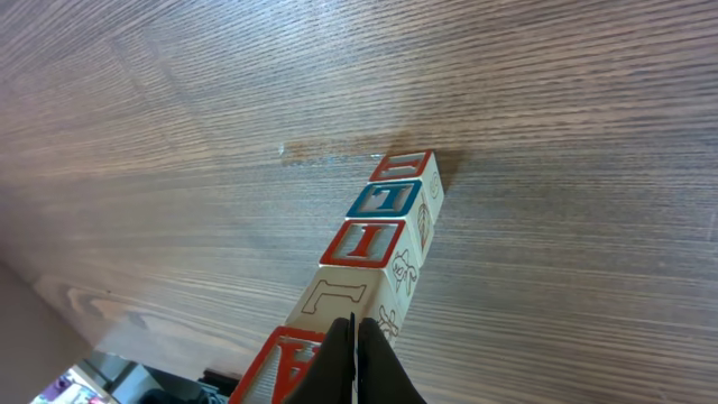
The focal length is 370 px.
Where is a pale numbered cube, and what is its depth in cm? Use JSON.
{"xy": [412, 166], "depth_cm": 18.7}
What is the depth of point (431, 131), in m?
0.191
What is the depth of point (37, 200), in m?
0.428
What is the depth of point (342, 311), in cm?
12.0
